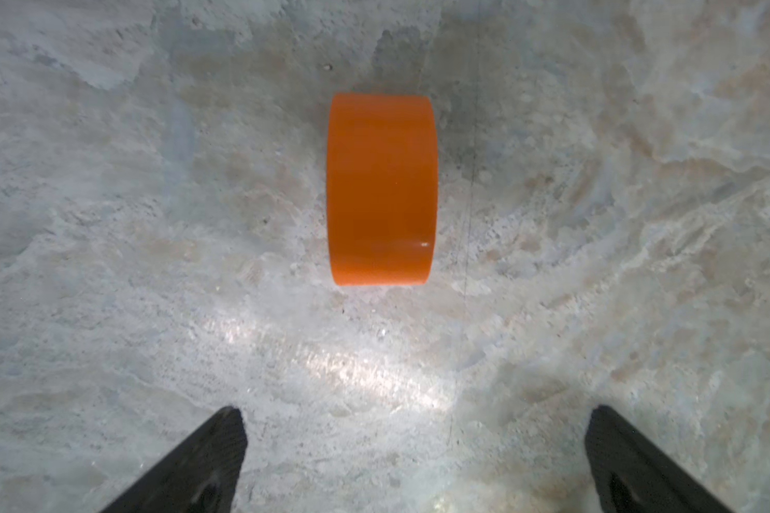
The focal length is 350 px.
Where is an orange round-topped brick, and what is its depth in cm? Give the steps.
Pixel: (381, 128)
Edges: (326, 189), (437, 189)
Apparent size = 437 − 326 = 111 px
True size ≈ 3.2 cm
Depth = focal length × true size ÷ apparent size = 350 × 3.2 ÷ 111 = 10.1 cm
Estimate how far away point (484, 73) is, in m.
0.132
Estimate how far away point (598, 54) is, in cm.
13.5
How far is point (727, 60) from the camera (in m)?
0.141
